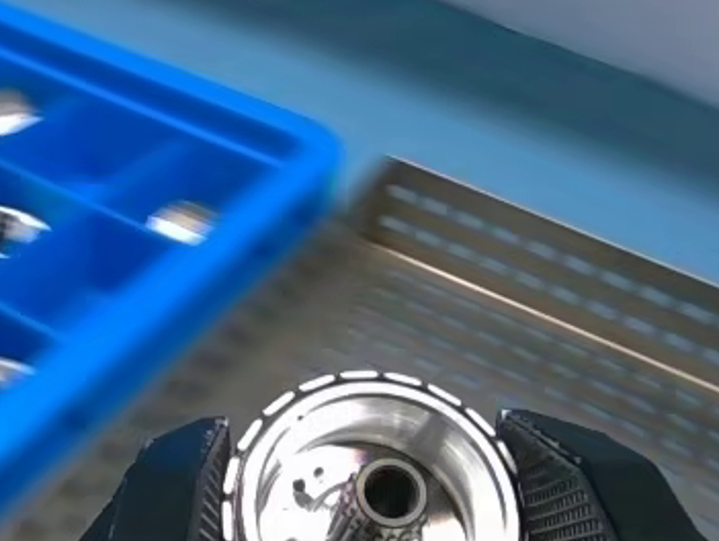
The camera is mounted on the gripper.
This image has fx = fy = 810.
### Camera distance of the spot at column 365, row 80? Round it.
49 centimeters

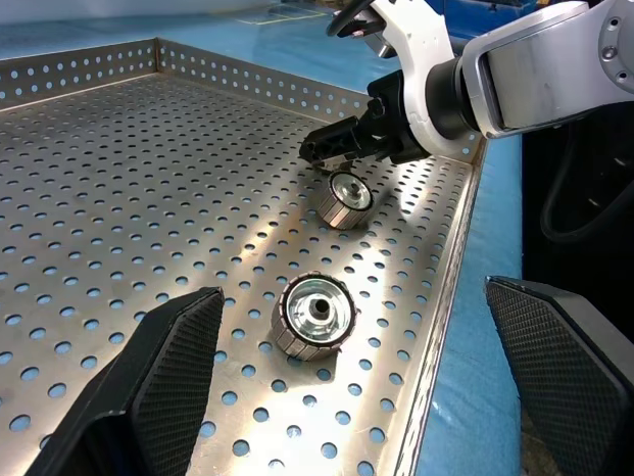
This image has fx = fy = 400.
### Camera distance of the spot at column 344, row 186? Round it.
28 centimeters

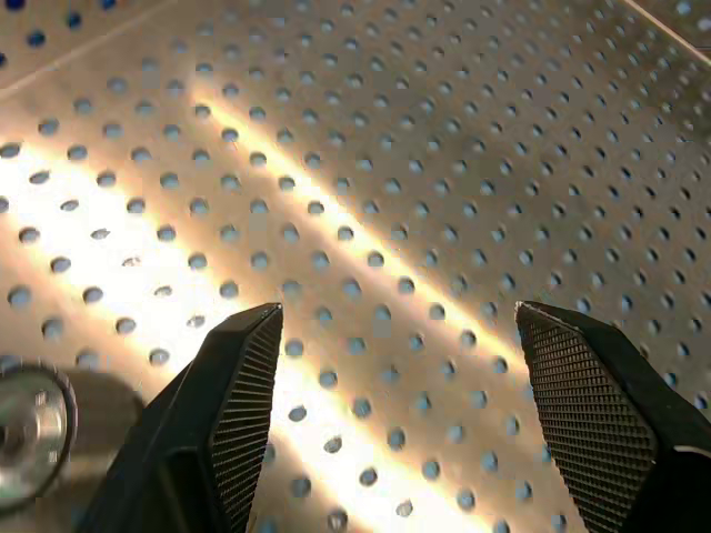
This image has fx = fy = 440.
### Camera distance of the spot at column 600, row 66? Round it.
28 centimeters

